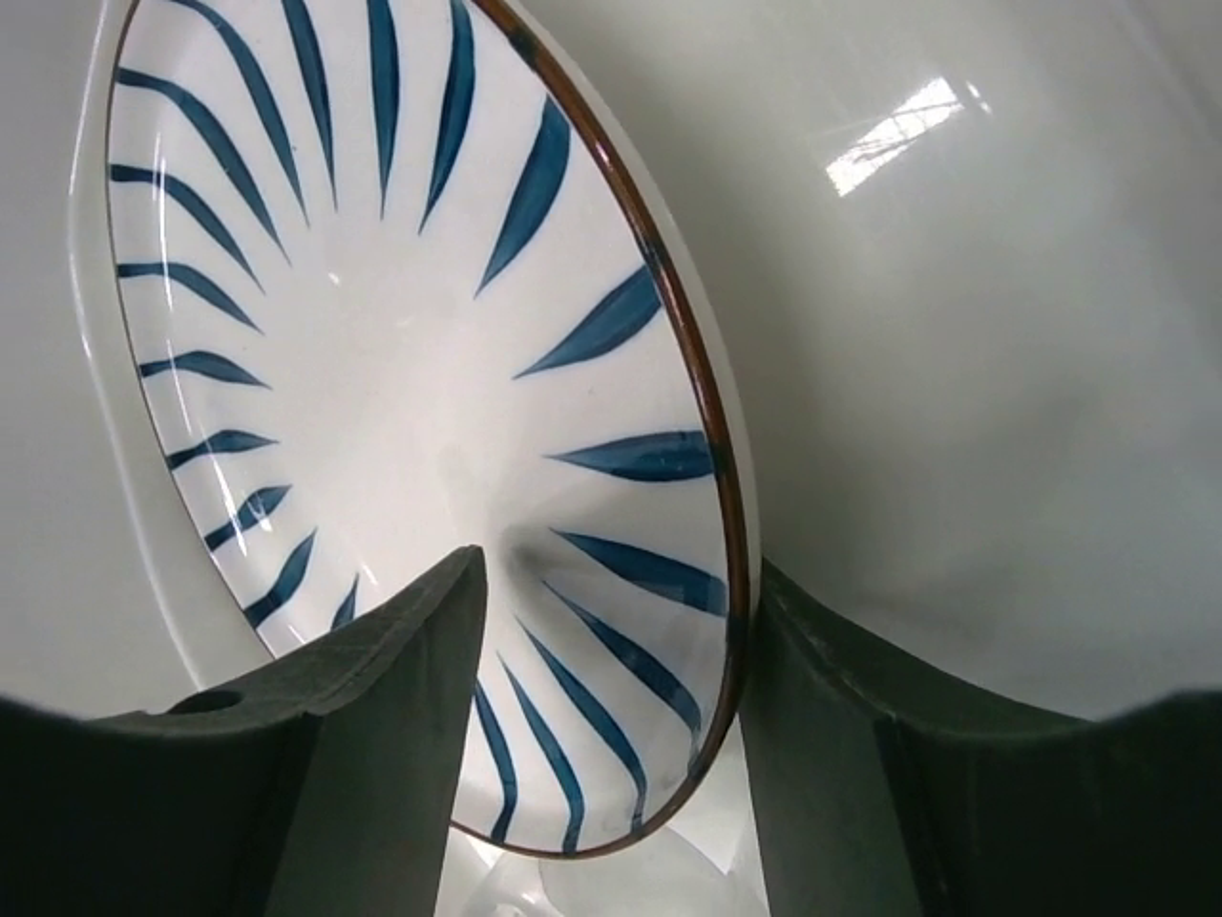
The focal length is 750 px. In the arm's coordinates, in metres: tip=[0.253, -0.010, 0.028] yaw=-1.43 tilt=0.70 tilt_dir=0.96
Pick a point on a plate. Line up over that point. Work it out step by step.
Plate: at (422, 333)
Going straight down, the gripper lands at: (604, 563)
Gap right in the picture ~ -0.049 m
Gap up in the picture ~ 0.038 m
Picture right, in the arm's axes = (cos(yaw), sin(yaw)) = (cos(-1.43), sin(-1.43)) = (0.140, -0.990)
Picture up, in the arm's axes = (-sin(yaw), cos(yaw)) = (0.990, 0.140)
Move = gap right * picture right + gap up * picture up = -0.049 * (0.140, -0.990) + 0.038 * (0.990, 0.140) = (0.031, 0.054) m
Goal = tip + move = (0.253, -0.010) + (0.031, 0.054) = (0.284, 0.044) m
Length of the move = sqrt(0.031**2 + 0.054**2) = 0.062 m
Lined up to begin with (within 0.02 m)? 0.062 >= 0.02, so no
